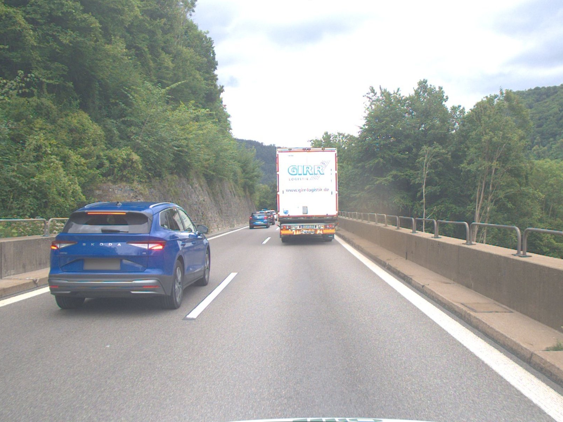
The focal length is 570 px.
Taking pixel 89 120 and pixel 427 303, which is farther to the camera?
pixel 89 120

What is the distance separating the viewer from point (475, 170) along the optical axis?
2894 inches

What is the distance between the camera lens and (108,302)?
7028mm

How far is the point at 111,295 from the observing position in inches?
275

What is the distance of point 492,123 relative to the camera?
6610 centimetres

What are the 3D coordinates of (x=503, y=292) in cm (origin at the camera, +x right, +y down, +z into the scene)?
(332, 116, 838)

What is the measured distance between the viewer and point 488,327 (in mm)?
7117

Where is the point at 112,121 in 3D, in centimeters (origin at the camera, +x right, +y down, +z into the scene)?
(-774, -389, 2634)

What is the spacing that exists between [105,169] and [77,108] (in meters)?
3.23

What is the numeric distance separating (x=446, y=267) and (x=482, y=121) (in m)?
58.7

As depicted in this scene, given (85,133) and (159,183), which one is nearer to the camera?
(85,133)

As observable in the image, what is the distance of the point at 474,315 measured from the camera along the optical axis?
25.1 feet

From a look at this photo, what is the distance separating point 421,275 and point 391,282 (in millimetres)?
685

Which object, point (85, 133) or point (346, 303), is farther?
point (85, 133)

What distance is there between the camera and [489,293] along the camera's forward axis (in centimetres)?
899

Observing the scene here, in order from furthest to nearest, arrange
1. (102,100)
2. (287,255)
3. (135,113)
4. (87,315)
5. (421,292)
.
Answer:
(102,100) → (135,113) → (287,255) → (421,292) → (87,315)

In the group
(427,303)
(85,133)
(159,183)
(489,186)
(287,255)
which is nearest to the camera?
(427,303)

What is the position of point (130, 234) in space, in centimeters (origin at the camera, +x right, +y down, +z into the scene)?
(-189, 27, 723)

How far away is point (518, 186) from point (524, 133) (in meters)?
11.8

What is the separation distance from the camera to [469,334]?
6.87 metres

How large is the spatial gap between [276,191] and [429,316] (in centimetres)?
1556

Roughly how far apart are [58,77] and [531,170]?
210ft

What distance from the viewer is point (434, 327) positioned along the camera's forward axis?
24.0ft
